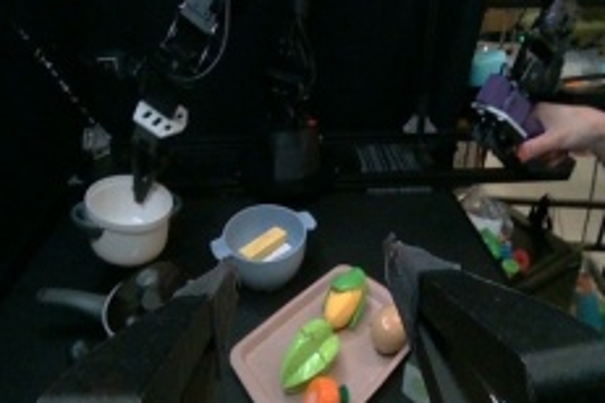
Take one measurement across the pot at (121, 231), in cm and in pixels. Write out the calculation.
Physical size ≈ 12.3 cm
Edge pixels: (80, 202), (166, 235)
Apparent size = sqrt((166 - 80)^2 + (235 - 202)^2) = 92 px
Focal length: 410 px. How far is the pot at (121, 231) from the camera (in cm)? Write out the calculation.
Distance = focal length * physical size / apparent size = 410 * 12.3 / 92 = 54.8 cm
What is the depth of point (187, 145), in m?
0.864
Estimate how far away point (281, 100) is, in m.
0.736
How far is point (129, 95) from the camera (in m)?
0.881
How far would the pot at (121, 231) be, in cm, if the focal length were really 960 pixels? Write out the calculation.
Distance = focal length * physical size / apparent size = 960 * 12.3 / 92 = 128.3 cm
